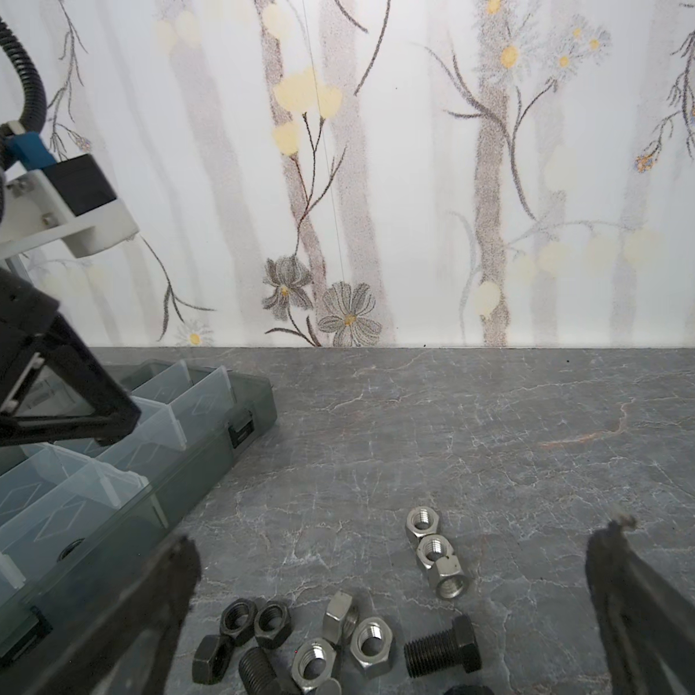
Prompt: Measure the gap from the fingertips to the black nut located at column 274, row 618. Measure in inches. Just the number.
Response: 8.5

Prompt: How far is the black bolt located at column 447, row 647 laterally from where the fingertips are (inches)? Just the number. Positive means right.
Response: +1.4

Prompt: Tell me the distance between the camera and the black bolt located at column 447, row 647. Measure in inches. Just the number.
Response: 8.6

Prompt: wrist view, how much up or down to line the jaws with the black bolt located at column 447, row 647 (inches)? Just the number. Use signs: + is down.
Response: +6.1

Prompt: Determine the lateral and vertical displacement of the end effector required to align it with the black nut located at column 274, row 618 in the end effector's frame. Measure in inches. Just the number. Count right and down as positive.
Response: (-2.9, +7.2)

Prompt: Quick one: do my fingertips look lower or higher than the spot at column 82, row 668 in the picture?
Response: higher

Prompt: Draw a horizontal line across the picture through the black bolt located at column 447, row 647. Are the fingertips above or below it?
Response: above

